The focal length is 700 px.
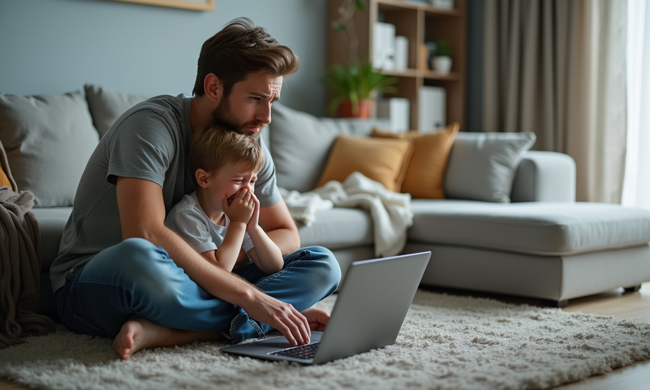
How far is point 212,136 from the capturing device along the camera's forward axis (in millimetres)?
1788

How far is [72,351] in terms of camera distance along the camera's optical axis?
1.71 m

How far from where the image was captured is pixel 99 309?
1694 millimetres

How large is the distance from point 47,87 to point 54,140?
0.62 metres

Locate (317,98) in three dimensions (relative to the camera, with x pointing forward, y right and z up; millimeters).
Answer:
(4234, -45, 588)

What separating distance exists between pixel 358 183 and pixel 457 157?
626 mm

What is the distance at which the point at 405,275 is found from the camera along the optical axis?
1672mm

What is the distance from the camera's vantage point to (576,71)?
4.13 metres

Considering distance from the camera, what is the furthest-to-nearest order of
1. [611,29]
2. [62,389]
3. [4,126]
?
[611,29] > [4,126] > [62,389]

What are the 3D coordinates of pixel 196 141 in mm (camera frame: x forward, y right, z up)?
(1820, -335, 140)

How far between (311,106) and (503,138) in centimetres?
127

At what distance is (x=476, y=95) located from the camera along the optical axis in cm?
477

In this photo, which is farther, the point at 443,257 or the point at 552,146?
the point at 552,146

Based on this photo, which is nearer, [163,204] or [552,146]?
[163,204]

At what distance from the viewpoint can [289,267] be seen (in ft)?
6.34

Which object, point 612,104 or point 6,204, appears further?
point 612,104

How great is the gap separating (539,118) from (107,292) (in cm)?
340

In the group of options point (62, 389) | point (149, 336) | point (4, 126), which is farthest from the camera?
point (4, 126)

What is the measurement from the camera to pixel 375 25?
418 cm

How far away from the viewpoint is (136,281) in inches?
62.2

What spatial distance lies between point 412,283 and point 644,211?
1.68m

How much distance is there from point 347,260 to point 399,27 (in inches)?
88.0

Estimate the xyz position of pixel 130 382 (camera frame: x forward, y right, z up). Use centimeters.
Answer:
(145, -40, -39)
